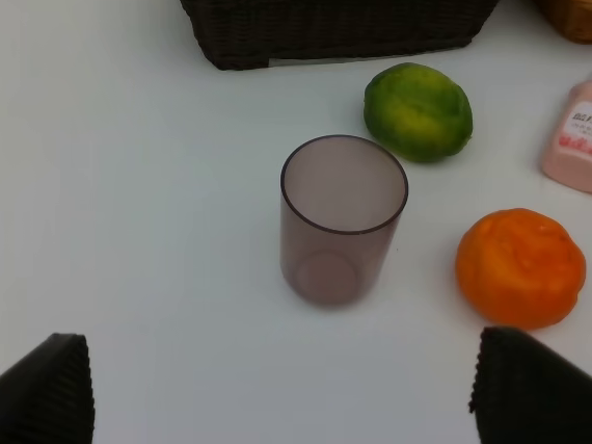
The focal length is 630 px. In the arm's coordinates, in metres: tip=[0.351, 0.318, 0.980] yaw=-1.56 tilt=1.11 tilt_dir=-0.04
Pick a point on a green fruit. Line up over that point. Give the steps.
Green fruit: pixel (419, 111)
Going straight down, the gripper lands: below the picture
Error right in the picture: about 0.120 m
Error up in the picture: about 0.267 m
Picture right, in the arm's axes = (cos(yaw), sin(yaw)) = (cos(-1.56), sin(-1.56)) = (0.011, -1.000)
Picture up, in the arm's axes = (-sin(yaw), cos(yaw)) = (1.000, 0.011)
Move = error right * picture right + error up * picture up = 0.120 * (0.011, -1.000) + 0.267 * (1.000, 0.011) = (0.268, -0.117) m
Target = tip + move = (0.351, 0.318) + (0.268, -0.117) = (0.619, 0.201) m
Length of the move = sqrt(0.268^2 + (-0.117)^2) = 0.292 m
Lined up before the move (within 0.02 m)? 0.292 >= 0.02, so no
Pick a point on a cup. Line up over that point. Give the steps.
Cup: pixel (340, 220)
Going straight down, the gripper lands: below the picture
Error right in the picture: about 0.056 m
Error up in the picture: about 0.167 m
Picture right, in the arm's axes = (cos(yaw), sin(yaw)) = (cos(-1.56), sin(-1.56)) = (0.011, -1.000)
Picture up, in the arm's axes = (-sin(yaw), cos(yaw)) = (1.000, 0.011)
Move = error right * picture right + error up * picture up = 0.056 * (0.011, -1.000) + 0.167 * (1.000, 0.011) = (0.168, -0.054) m
Target = tip + move = (0.351, 0.318) + (0.168, -0.054) = (0.519, 0.264) m
Length of the move = sqrt(0.168^2 + (-0.054)^2) = 0.176 m
Lined up before the move (within 0.02 m)? 0.176 >= 0.02, so no
